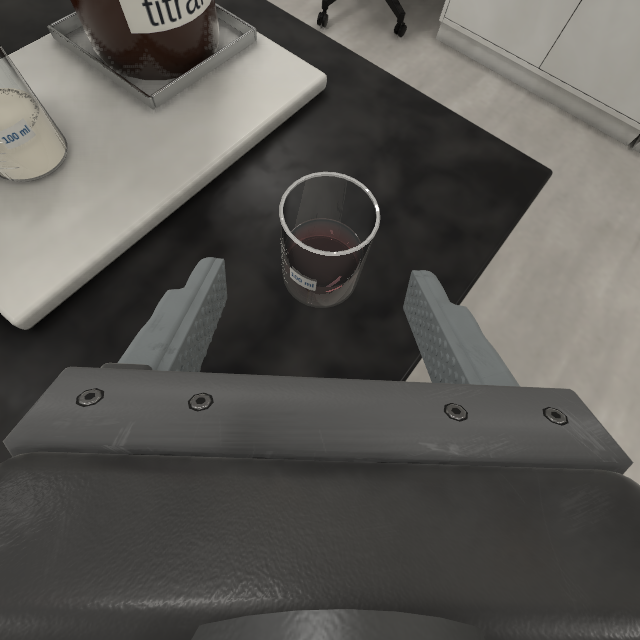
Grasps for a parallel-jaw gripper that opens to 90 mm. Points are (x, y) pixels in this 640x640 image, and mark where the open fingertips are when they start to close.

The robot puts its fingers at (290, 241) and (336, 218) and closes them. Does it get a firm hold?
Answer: No

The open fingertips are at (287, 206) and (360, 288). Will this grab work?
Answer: Yes

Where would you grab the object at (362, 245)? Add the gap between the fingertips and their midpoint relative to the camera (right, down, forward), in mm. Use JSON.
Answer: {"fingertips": [[262, 233], [387, 254]], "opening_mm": 75, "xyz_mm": [3, -45, 216]}

